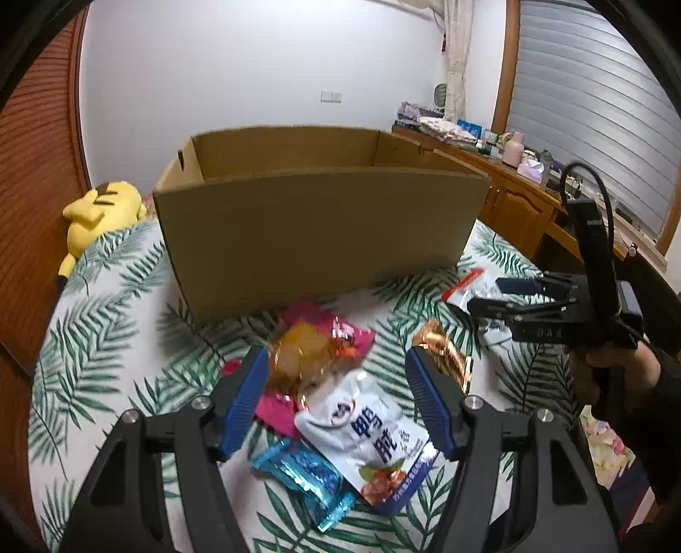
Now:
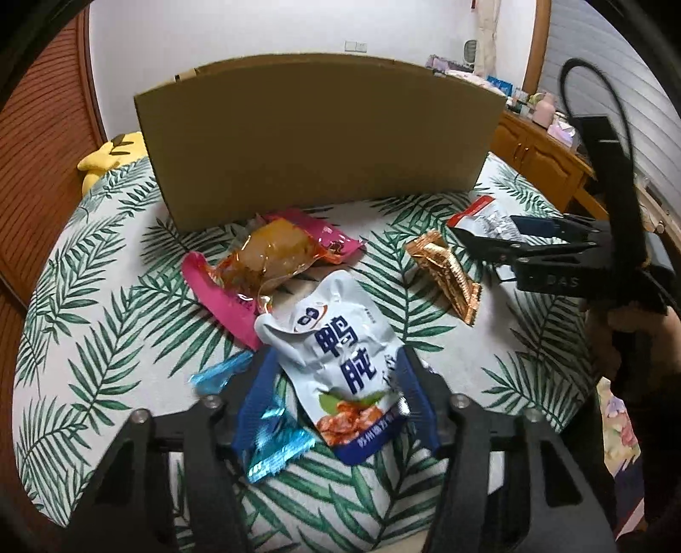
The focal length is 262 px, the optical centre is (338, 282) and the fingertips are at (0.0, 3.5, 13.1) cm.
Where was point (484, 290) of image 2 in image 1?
[476, 361]
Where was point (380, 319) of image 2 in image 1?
[391, 404]
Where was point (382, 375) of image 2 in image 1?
[401, 446]
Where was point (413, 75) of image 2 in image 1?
[407, 173]
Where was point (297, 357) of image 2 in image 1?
[337, 443]
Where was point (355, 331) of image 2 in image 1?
[379, 417]
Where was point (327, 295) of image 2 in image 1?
[349, 390]
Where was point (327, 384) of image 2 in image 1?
[363, 459]
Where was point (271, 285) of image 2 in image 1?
[304, 385]
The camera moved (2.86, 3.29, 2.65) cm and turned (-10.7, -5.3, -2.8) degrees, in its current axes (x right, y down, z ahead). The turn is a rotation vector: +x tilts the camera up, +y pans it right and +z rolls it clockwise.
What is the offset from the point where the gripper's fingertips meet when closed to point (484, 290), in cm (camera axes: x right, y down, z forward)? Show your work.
Same point in image 1: (476, 361)
Lens distortion: too large to triangulate
Depth ≈ 17.3 cm
Right of the camera ≈ 10.9 cm
Down from the camera ≈ 0.6 cm
Offset = (right, down, depth) - fingertips = (10.9, 0.6, 17.3) - (0.0, 3.5, 13.1) = (10.9, -2.9, 4.2) cm
If I closed now, would that point be between the fingertips? no
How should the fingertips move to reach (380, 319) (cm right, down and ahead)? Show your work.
Same point in image 1: (391, 404)
Lens distortion: too large to triangulate
Depth ≈ 13.7 cm
Right of the camera = (x - centre x) · depth / focal length = (380 - 338) · 13.7 / 262 = 2.2 cm
Down from the camera = (y - centre y) · depth / focal length = (319 - 282) · 13.7 / 262 = 1.9 cm
Offset = (right, down, depth) - fingertips = (2.2, 1.9, 13.7) - (0.0, 3.5, 13.1) = (2.2, -1.6, 0.6) cm
If I closed now, would that point be between the fingertips? maybe
